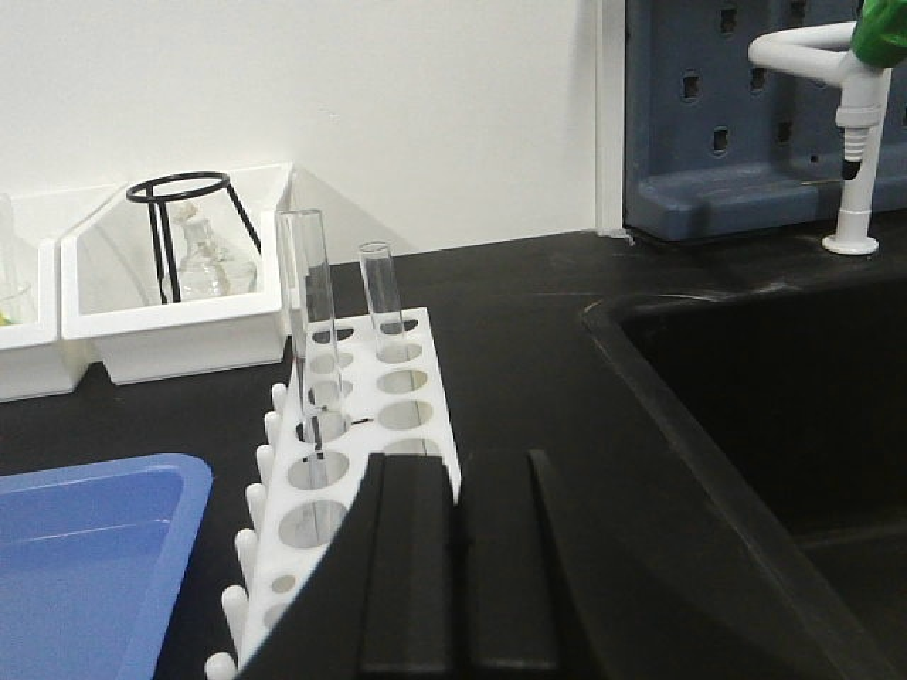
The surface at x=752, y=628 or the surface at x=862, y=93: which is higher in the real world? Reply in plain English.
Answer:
The surface at x=862, y=93 is higher.
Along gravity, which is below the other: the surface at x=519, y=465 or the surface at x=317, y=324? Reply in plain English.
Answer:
The surface at x=317, y=324 is lower.
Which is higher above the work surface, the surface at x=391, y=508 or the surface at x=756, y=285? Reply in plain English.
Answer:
It's the surface at x=391, y=508.
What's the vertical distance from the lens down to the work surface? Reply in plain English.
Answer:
It's 25.2 cm up.
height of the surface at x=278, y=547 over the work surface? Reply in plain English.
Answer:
It's 9.7 cm up.
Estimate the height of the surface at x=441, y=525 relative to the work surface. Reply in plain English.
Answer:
It's 18.9 cm up.
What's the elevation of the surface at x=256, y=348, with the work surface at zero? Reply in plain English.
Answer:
It's 1.7 cm up.
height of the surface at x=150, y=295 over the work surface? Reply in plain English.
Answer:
Its height is 2.9 cm.
